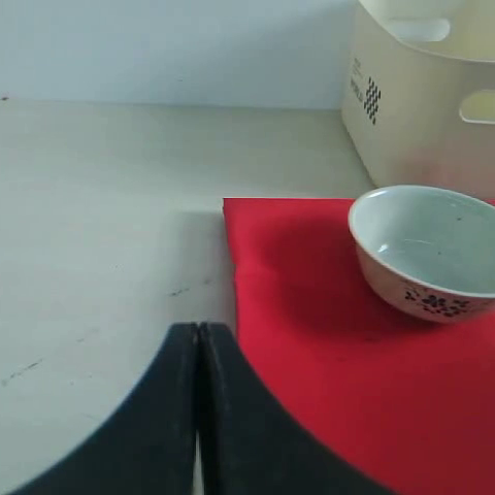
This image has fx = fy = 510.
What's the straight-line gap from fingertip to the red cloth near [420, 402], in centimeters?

23.7 centimeters

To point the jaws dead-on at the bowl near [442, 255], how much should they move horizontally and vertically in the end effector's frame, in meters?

0.188 meters right, then 0.089 meters down

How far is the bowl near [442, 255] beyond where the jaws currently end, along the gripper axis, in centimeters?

26.1 centimeters

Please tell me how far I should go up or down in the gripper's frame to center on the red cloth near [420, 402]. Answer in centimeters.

13.4 centimeters down

